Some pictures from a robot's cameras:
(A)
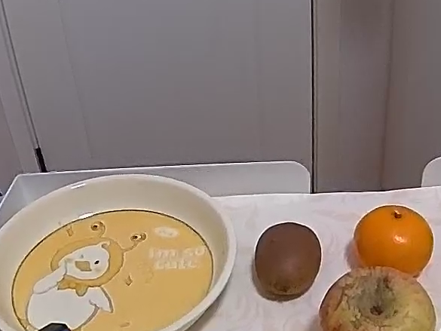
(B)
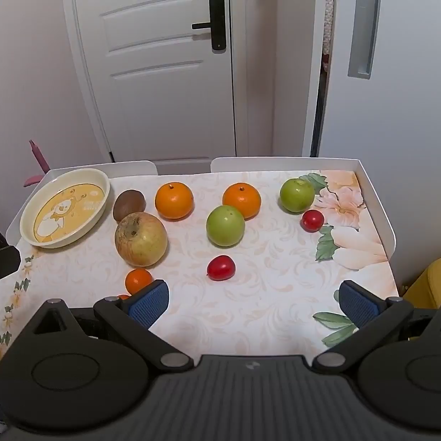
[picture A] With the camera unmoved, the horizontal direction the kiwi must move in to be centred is left.
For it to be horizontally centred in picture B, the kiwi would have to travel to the right.
